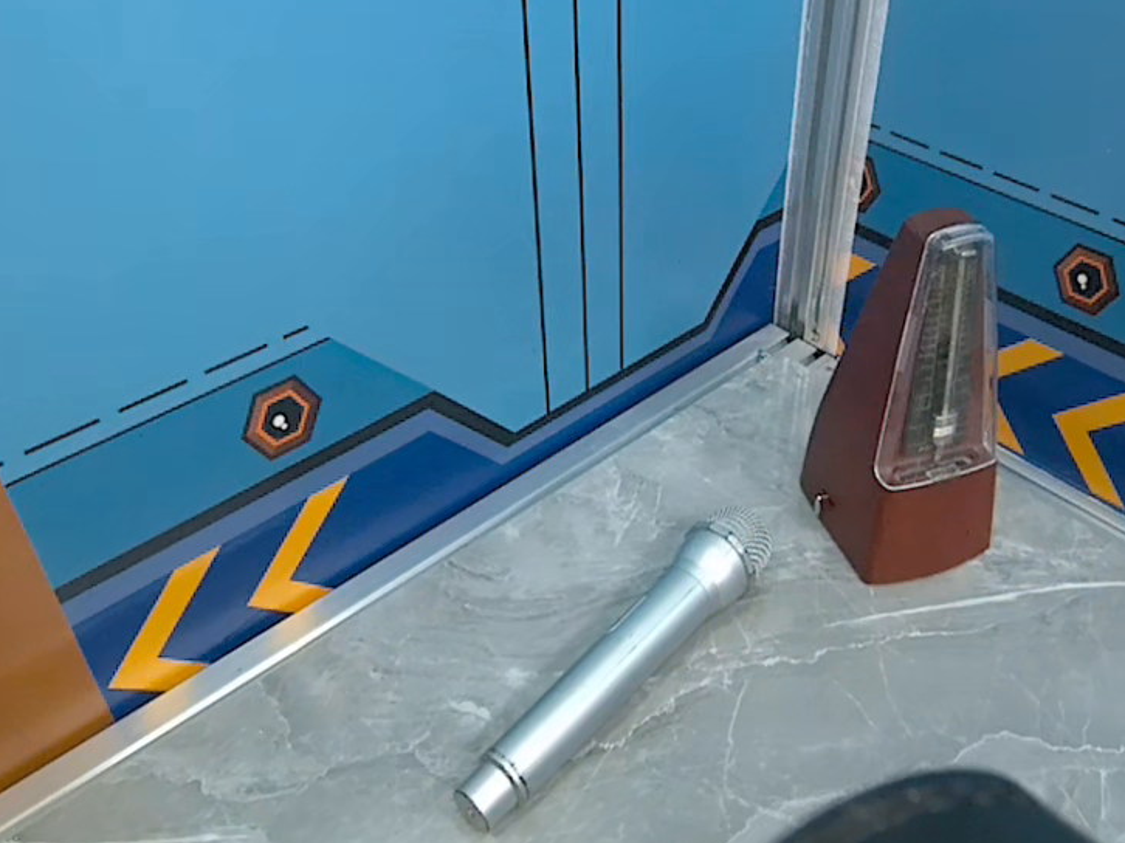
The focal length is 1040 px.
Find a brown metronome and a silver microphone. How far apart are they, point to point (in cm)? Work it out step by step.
Brown metronome: pixel (904, 470), depth ≈ 62.1 cm
Silver microphone: pixel (729, 547), depth ≈ 60.8 cm
Gap in the image plane ≈ 11.4 cm
Depth gap = 62.1 - 60.8 = 1.3 cm
Total distance = √(gap in the image plane² + depth gap²) = √(11.4² + 1.3²) = 11.5 cm
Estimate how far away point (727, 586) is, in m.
0.605
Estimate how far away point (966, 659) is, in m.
0.610
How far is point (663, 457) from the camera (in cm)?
73.4
